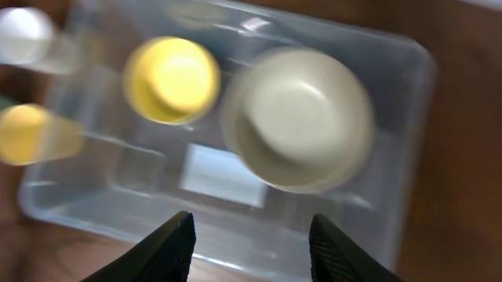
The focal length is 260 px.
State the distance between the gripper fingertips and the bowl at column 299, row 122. 28.6 centimetres from the fingertips.
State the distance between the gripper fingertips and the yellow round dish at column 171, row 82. 32.9 centimetres from the fingertips.
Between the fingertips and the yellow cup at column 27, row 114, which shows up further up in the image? The yellow cup at column 27, row 114 is further up in the image.
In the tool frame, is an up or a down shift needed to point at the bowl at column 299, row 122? In the end effector's frame, the vertical direction toward the bowl at column 299, row 122 is down.
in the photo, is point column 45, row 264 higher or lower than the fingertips Point column 45, row 264 is lower in the photo.
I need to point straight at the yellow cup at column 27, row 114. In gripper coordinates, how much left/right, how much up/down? It's 30.1 centimetres to the left and 3.9 centimetres down.
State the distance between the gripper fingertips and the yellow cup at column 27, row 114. 39.3 centimetres from the fingertips.
